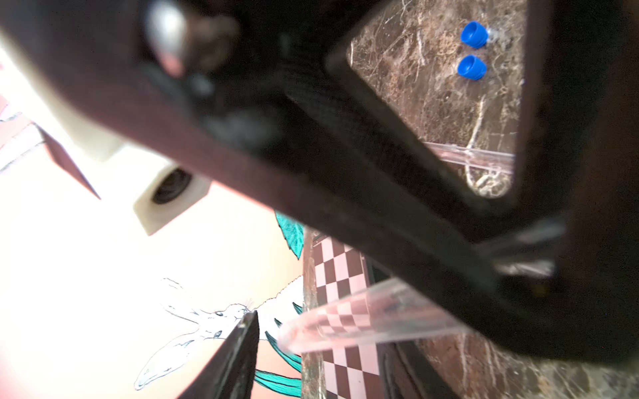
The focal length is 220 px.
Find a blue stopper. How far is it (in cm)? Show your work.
Pixel: (473, 34)
Edges: (463, 28), (486, 40)
Apparent size = sqrt((486 - 463)**2 + (40 - 28)**2) = 26 px
True size ~ 2.2 cm
Distance = focal length * true size / apparent size = 220 * 2.2 / 26 = 18.6 cm
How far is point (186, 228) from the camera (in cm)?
46.6
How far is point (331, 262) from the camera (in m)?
0.342
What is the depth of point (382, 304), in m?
0.064
